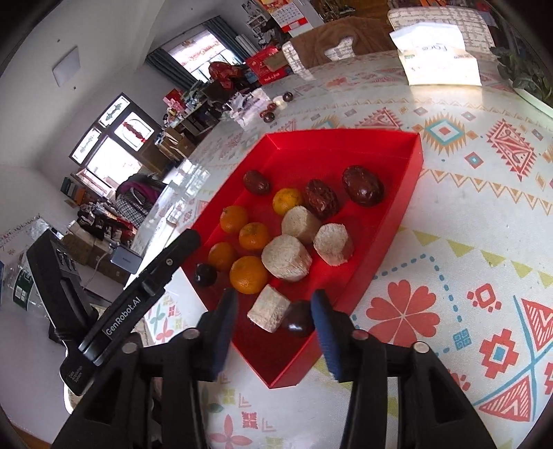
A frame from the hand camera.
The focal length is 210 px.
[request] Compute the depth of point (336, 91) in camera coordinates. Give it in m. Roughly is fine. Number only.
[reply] 0.34
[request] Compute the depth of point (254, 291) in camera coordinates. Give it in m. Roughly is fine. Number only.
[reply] 0.19
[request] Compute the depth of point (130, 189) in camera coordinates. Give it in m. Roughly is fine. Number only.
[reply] 1.01
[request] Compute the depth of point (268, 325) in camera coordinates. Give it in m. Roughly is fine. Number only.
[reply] 0.15
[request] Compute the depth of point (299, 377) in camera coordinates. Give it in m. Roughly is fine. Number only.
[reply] 0.13
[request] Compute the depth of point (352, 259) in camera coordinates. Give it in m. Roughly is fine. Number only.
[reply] 0.16
